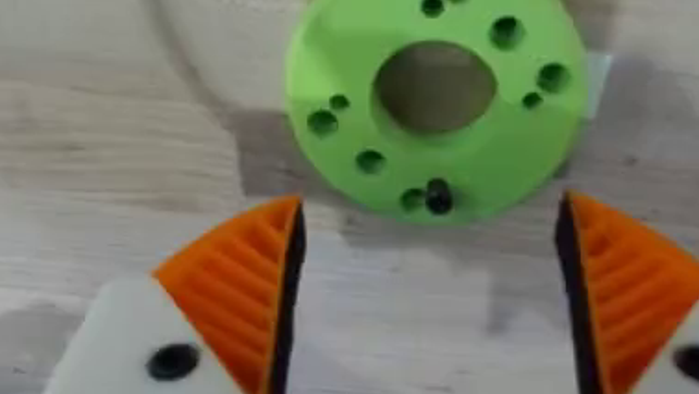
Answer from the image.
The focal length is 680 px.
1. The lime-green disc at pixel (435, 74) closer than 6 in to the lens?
No.
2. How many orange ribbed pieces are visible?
There are two orange ribbed pieces.
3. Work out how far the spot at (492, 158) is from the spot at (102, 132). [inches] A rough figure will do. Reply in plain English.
Going straight from the spot at (492, 158) to the spot at (102, 132) covers 5 in.
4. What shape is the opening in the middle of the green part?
round
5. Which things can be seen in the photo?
green disc with holes, two gripper fingers, wood-grain surface
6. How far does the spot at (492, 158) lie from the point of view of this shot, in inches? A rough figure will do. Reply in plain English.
The z-distance from the camera to the spot at (492, 158) is 8 in.
